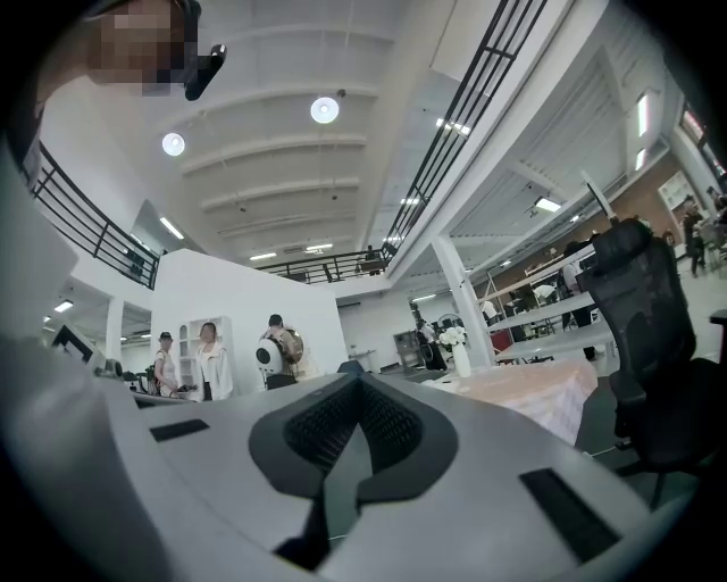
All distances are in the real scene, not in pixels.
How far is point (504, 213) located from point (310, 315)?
4.231m

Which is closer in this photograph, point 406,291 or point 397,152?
point 397,152

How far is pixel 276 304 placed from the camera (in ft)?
9.116

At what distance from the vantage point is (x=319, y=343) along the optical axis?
2.708m

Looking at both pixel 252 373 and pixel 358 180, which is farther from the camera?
pixel 358 180

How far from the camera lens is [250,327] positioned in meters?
2.549

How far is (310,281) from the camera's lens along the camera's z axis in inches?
201.65

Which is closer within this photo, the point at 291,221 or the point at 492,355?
the point at 492,355

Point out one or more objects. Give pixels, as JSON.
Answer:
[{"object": "table", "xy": [534, 392]}]

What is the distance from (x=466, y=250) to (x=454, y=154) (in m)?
2.200

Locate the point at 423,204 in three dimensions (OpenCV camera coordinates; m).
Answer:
(1.217, -1.667, 3.063)

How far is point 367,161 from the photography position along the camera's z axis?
4.668 meters

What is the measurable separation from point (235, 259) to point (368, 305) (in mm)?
6477

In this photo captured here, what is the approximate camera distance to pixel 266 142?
3.327 metres

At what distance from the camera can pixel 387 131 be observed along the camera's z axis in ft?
10.770

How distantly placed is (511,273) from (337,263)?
588.4 cm

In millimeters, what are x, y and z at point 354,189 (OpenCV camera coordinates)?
(-230, -3576, 5647)

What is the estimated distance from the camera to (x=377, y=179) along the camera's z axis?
4.534 metres
